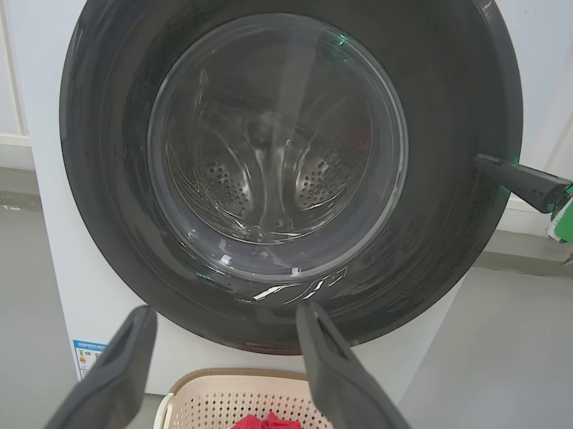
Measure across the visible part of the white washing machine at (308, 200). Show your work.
Real span: about 53.2 cm
Edges: (42, 200), (506, 200)
Span in the image = 506 - 42 = 464 px
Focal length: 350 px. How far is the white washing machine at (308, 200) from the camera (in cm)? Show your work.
Depth = focal length * real span / span in the image = 350 * 53.2 / 464 = 40.1 cm
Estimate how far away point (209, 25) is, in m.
0.344
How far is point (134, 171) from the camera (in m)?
0.429
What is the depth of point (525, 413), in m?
0.697
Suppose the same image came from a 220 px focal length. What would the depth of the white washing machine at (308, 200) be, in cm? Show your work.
Depth = focal length * real span / span in the image = 220 * 53.2 / 464 = 25.2 cm
